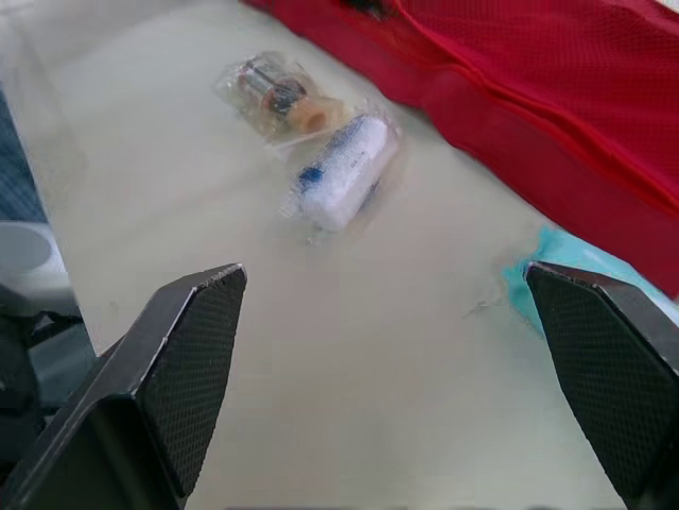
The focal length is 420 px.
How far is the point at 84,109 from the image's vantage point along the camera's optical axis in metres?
0.274

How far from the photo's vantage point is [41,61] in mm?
303

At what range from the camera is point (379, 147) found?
0.705 ft

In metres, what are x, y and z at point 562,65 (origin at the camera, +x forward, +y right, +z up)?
(0.254, 0.137, 0.117)

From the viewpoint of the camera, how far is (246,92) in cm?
25.7

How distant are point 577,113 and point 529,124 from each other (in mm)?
33

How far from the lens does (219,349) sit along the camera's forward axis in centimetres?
8.2

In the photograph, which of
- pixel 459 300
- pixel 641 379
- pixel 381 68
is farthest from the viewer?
pixel 381 68

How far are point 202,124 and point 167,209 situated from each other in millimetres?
65

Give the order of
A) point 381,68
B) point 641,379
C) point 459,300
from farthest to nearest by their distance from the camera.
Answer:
point 381,68, point 459,300, point 641,379

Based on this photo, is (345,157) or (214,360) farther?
(345,157)

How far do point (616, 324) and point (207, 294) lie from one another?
71 mm

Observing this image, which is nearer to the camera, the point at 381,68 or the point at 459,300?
the point at 459,300

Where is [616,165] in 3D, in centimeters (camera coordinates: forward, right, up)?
(19.6, 13.2, 4.3)

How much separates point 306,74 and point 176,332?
0.711 feet

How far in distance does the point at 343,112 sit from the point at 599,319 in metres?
0.213

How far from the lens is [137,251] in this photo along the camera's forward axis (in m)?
0.216

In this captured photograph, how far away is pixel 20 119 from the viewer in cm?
27.5

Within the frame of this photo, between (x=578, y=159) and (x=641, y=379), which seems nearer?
(x=641, y=379)

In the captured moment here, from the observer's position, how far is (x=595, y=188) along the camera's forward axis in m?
0.202

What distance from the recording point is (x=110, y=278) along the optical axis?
20.9 cm

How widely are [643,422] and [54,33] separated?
0.419 metres

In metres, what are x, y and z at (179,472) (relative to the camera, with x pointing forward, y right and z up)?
(0.063, -0.025, -0.033)
